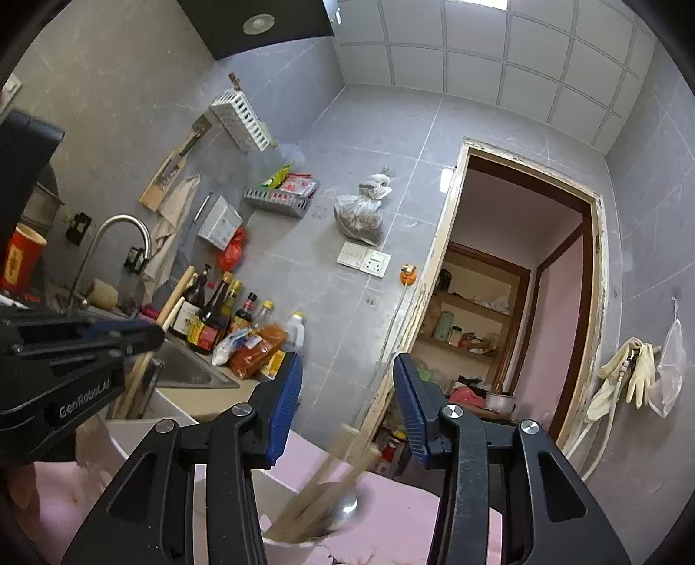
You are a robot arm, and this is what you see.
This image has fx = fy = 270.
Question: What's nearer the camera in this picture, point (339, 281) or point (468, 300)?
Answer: Point (339, 281)

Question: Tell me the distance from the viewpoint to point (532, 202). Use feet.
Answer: 5.0 ft

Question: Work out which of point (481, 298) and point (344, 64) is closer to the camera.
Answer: Point (344, 64)

